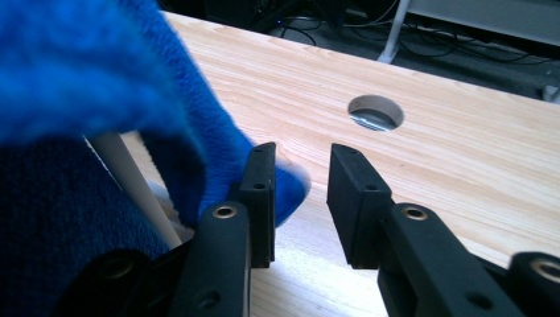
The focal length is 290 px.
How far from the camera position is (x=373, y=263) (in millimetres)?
85

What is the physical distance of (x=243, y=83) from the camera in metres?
0.291

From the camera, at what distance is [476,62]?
1.476 m

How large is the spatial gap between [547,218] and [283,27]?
5.723ft

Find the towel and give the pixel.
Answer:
[85,99]

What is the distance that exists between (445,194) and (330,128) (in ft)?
0.332

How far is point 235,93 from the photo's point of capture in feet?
0.919

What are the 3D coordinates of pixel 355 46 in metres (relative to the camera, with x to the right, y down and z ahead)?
(0.423, -0.617, 1.583)

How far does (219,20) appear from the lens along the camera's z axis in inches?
59.24

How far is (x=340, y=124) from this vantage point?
0.827 feet

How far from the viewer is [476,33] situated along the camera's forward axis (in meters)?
1.589

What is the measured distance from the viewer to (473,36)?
160.2 centimetres

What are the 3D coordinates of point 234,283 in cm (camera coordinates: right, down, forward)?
(-0.8, 2.3, 5.3)

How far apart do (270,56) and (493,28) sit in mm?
1338

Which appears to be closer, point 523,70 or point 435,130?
point 435,130

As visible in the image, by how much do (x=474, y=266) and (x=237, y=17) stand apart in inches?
62.90

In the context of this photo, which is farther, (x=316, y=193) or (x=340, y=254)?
(x=316, y=193)

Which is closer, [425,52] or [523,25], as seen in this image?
[523,25]
